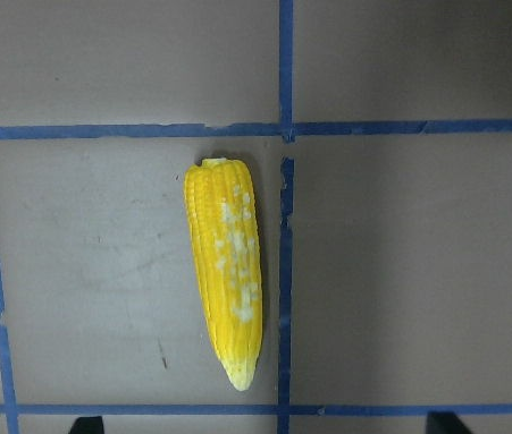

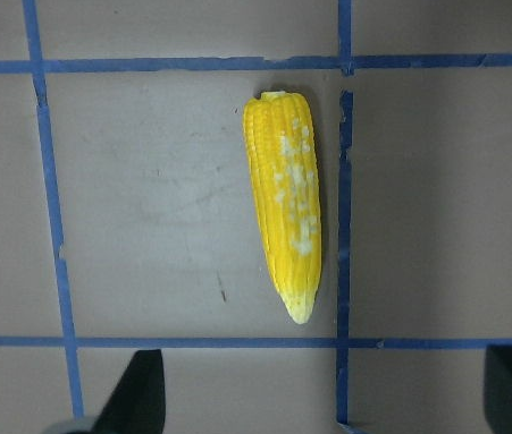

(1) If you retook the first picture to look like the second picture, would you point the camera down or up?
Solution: down
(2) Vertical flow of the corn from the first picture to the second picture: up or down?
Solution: up
